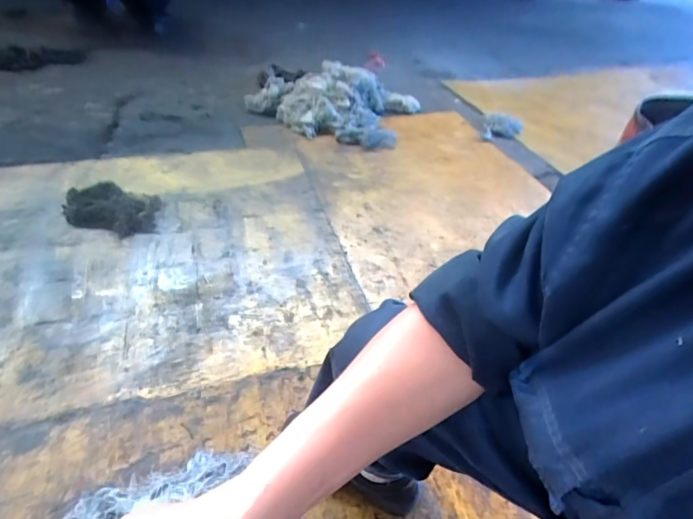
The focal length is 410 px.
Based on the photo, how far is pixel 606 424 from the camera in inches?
8.88

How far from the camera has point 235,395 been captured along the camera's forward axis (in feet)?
2.740

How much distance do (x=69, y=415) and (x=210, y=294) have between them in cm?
37.4

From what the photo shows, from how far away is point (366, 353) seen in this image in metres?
0.335

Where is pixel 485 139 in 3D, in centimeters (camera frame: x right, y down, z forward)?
(53.8, -46.3, 159.6)

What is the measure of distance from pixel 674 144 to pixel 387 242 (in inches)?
39.57

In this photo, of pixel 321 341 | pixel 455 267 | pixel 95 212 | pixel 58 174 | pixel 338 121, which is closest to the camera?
pixel 455 267

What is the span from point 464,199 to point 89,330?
3.722ft

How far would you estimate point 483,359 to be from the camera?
1.005ft

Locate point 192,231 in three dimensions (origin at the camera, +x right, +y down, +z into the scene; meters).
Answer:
(-0.453, -0.083, 1.214)

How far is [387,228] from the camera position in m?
1.259

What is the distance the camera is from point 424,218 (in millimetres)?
1321

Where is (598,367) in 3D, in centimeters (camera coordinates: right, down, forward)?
(14.5, 6.2, 23.7)

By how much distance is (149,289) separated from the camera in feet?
3.387

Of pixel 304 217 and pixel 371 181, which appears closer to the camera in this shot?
pixel 304 217

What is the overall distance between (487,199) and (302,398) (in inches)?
35.70

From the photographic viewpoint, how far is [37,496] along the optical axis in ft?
2.246

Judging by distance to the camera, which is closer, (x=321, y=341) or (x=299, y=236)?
(x=321, y=341)

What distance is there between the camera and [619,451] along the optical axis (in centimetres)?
21.6

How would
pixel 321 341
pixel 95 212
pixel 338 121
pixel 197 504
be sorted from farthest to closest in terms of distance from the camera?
1. pixel 338 121
2. pixel 95 212
3. pixel 321 341
4. pixel 197 504

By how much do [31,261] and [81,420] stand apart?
52.2 centimetres

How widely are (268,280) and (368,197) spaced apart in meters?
0.478

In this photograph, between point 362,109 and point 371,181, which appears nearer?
point 371,181
